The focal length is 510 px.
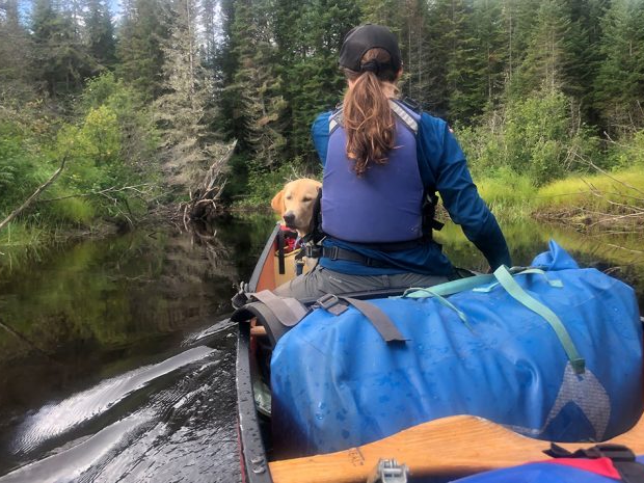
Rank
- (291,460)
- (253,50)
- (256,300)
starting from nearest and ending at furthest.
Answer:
1. (291,460)
2. (256,300)
3. (253,50)

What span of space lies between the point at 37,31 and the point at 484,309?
3884cm

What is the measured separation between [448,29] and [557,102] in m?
17.1

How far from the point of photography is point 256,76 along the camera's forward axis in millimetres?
30368

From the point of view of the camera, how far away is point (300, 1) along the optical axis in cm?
3268

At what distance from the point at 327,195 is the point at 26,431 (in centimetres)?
219

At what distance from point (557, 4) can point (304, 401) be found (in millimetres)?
33777

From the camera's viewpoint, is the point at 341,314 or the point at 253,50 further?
the point at 253,50

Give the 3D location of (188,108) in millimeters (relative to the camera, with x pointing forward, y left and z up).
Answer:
(26692, 6984, 6954)

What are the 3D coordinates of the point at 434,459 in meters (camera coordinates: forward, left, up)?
(1.11, -0.24, -0.47)

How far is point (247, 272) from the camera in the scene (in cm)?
774

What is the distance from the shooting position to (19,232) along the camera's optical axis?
33.0ft

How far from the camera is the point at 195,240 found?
13386mm

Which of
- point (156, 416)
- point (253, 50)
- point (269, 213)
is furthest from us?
point (253, 50)

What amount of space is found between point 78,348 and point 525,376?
3920 mm

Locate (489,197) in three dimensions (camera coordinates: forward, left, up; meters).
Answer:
(15.12, -4.95, 1.29)

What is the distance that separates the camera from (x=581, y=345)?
4.81ft

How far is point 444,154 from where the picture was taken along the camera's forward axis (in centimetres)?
208

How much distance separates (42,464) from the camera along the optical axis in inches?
98.7

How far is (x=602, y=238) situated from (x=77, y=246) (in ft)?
35.0

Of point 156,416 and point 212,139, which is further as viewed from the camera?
point 212,139

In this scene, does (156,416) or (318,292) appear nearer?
(318,292)

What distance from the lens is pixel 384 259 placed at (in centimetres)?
213
